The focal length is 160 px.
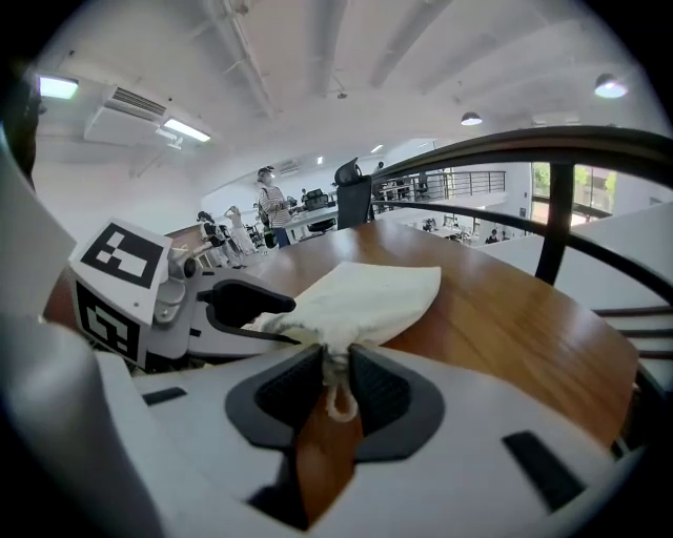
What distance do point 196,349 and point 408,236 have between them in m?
0.588

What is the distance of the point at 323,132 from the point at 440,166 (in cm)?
431.1

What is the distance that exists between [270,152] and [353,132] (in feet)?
7.393

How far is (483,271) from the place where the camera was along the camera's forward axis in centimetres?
25.3

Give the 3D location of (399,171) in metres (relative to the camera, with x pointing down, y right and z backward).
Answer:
(-0.508, 0.342, -0.739)

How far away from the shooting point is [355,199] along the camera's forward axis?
110.8 centimetres

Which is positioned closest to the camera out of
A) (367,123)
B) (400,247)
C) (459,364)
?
(459,364)

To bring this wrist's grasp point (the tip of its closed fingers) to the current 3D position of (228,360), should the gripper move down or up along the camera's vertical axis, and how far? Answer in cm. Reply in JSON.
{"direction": "down", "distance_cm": 2.0}

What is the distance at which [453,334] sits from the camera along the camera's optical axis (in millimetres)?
174

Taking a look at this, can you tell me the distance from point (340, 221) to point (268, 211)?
1.200m

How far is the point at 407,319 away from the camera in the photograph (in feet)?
0.659

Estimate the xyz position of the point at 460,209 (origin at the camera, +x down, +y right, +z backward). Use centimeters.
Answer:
(-21.4, 46.6, -48.3)

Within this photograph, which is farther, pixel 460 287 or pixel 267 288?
pixel 460 287

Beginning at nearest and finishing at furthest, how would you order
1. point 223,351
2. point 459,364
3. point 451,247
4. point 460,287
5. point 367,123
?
point 223,351 < point 459,364 < point 460,287 < point 451,247 < point 367,123

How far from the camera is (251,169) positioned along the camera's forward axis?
3564 millimetres

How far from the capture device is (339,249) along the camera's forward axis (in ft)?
1.905

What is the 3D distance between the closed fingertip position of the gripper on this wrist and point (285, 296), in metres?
0.092

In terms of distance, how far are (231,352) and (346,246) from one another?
1.730 ft

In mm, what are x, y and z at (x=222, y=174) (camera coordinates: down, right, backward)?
(-2528, -3083, -3461)

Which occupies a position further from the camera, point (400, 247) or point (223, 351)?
point (400, 247)

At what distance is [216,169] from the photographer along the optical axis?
334.3 cm

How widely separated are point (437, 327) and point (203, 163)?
562.2 cm

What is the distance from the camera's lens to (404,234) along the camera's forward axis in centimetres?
55.0

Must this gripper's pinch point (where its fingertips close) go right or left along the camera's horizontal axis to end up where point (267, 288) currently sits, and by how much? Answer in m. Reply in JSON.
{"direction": "left", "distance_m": 0.072}

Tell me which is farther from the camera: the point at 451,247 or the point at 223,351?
the point at 451,247

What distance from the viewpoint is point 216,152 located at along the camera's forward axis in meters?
3.102

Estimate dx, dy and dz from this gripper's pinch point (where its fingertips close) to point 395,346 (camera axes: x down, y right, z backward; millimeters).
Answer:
(52, 88, -83)
